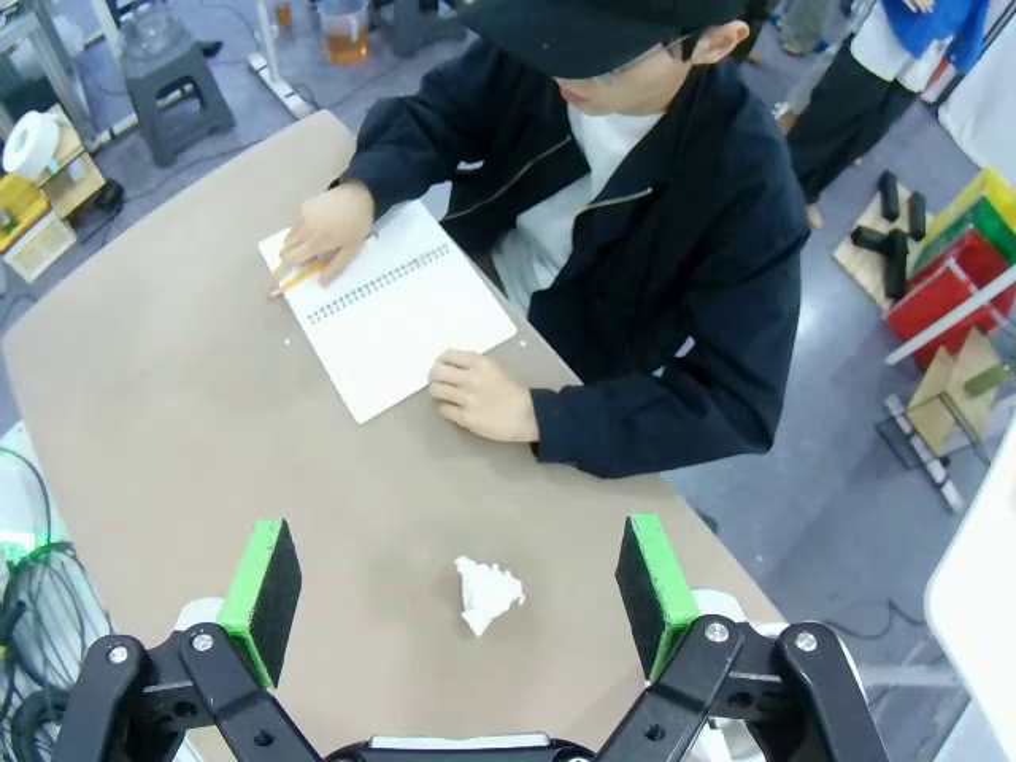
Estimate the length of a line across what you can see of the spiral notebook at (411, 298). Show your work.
Physical size ~ 21.1 cm
Edge pixels: (318, 356), (469, 263)
Size in pixels = sqrt((469 - 318)**2 + (356 - 263)**2) = 177 px
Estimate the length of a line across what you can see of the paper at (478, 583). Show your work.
Physical size ~ 7.0 cm
Edge pixels: (459, 559), (501, 613)
Size in pixels = sqrt((501 - 459)**2 + (613 - 559)**2) = 68 px
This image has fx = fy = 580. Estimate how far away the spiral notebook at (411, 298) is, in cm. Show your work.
Distance from the camera = focal length * physical size / size in pixels = 580 * 21.1 / 177 = 69.1 cm
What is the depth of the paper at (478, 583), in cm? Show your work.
Distance from the camera = focal length * physical size / size in pixels = 580 * 7.0 / 68 = 59.7 cm
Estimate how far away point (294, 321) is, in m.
0.641
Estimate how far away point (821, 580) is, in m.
1.518
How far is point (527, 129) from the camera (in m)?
0.696
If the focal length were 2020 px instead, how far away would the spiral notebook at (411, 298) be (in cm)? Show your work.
Distance from the camera = focal length * physical size / size in pixels = 2020 * 21.1 / 177 = 240.8 cm
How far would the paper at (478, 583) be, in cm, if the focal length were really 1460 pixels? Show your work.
Distance from the camera = focal length * physical size / size in pixels = 1460 * 7.0 / 68 = 150.3 cm
